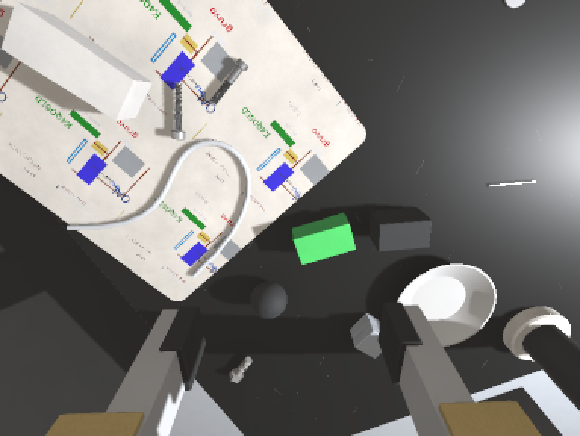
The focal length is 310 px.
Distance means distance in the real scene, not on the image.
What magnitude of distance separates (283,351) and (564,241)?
0.43m

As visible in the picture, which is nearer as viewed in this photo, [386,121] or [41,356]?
[386,121]

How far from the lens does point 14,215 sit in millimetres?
668

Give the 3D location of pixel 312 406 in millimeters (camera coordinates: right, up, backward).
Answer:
(40, -325, -514)

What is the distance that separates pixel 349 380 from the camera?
0.49 meters

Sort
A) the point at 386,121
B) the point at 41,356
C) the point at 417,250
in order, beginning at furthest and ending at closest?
the point at 41,356
the point at 417,250
the point at 386,121

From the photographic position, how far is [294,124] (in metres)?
0.35

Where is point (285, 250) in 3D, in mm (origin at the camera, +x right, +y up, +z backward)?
(-5, -44, -404)

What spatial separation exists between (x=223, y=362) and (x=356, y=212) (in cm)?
31.1

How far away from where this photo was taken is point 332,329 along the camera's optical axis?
1.489 feet

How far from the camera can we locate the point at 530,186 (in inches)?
14.87

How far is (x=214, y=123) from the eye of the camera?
0.34 m

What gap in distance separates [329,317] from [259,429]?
26.8 cm

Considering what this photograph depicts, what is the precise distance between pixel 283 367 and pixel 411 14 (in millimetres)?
491

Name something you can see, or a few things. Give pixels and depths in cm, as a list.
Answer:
- bolt [177, 115]: 33.2 cm
- block [323, 238]: 36.0 cm
- ball [268, 300]: 38.0 cm

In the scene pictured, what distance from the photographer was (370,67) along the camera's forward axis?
0.33 meters

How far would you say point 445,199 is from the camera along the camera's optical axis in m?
0.38
